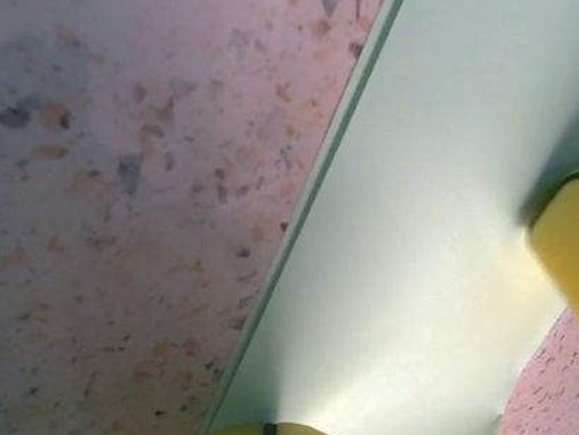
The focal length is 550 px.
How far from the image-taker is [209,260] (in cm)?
6.7

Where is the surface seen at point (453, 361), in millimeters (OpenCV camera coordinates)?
(35, 31, 118)

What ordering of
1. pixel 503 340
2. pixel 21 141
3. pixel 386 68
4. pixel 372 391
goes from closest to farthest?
pixel 21 141
pixel 386 68
pixel 372 391
pixel 503 340

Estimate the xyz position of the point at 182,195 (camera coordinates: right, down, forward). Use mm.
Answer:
(-12, -2, 60)

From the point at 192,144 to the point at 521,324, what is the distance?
102 mm

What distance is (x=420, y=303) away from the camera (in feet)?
0.325

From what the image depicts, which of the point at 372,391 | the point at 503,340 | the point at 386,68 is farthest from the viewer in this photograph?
the point at 503,340

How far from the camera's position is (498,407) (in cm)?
14.9

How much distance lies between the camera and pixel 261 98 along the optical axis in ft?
0.198

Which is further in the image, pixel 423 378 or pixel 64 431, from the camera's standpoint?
pixel 423 378

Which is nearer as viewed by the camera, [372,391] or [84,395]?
[84,395]

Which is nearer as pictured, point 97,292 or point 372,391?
point 97,292

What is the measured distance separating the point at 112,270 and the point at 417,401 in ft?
0.271

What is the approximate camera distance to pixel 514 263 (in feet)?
0.368

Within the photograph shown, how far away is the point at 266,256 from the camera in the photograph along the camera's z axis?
7.2 cm

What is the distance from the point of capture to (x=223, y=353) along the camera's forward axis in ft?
0.249

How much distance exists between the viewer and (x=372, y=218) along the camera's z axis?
0.263 feet

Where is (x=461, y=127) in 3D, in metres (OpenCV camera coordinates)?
(0.025, -0.013, 0.082)

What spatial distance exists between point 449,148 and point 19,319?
0.202ft

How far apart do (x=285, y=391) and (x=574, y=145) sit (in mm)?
68

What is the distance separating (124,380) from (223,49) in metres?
0.042

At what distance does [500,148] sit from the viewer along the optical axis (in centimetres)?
9.0
